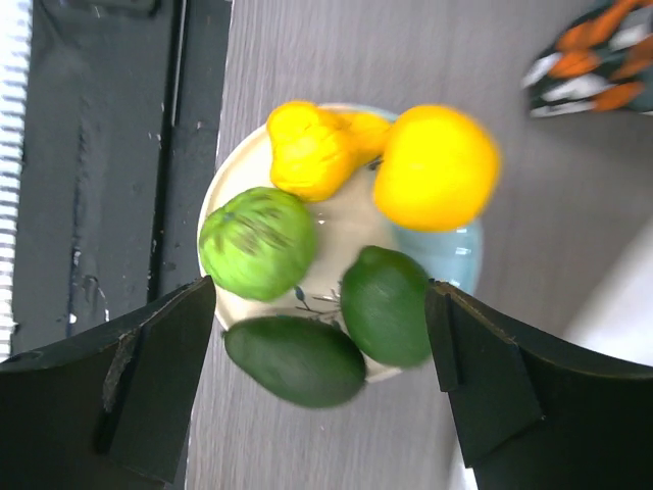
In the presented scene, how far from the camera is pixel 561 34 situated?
0.966 ft

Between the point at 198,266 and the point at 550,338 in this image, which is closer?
the point at 550,338

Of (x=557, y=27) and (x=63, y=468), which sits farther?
(x=557, y=27)

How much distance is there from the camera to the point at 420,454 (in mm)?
329

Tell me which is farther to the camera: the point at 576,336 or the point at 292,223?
the point at 576,336

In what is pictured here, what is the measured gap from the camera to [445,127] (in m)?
0.226

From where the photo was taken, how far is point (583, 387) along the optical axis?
6.1 cm

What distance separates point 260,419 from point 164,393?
0.243m

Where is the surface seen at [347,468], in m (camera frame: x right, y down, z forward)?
(0.016, 0.186, 0.330)

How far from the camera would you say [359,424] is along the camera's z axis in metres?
0.326

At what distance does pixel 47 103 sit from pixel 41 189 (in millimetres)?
64

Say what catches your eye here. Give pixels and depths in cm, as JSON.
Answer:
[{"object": "dark green avocado", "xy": [296, 359], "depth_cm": 25.6}, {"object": "plate", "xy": [449, 255], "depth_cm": 30.3}]

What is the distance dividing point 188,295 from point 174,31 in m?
0.255

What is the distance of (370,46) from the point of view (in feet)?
0.968

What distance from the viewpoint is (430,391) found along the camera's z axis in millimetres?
323

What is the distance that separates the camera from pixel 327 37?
294mm

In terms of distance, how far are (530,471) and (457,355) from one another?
44mm

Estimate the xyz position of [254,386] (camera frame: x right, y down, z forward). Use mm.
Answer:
(-59, 115, 322)
